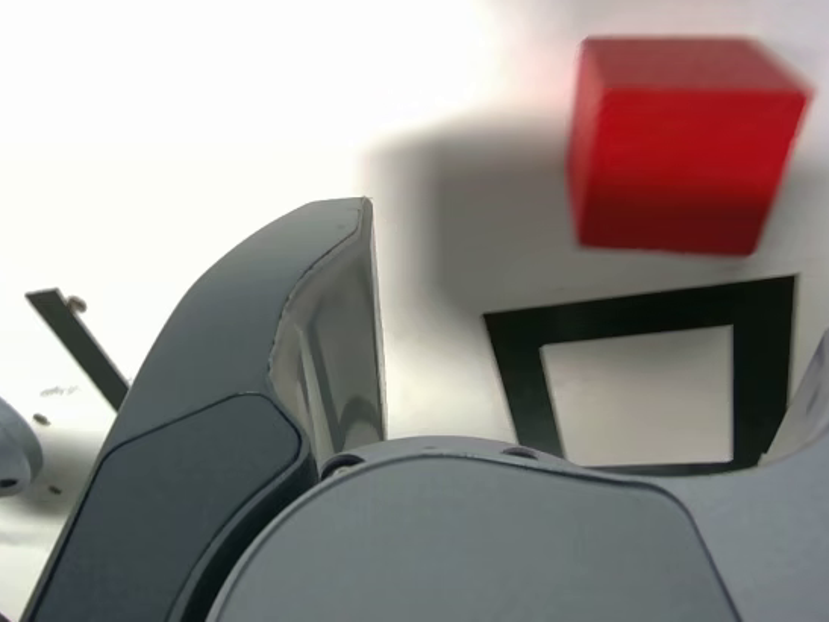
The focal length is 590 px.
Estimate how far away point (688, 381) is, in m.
0.211
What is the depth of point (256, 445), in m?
0.069
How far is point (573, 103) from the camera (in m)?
0.163
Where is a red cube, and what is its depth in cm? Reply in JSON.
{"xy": [681, 144], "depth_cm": 12.3}
